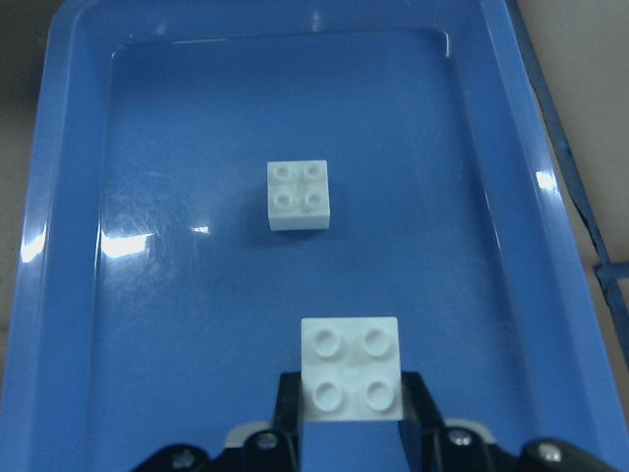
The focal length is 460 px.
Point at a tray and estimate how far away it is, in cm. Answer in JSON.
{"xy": [162, 302], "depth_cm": 23.4}
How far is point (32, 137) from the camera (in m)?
0.264
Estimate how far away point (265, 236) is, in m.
0.247
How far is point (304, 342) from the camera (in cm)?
15.0
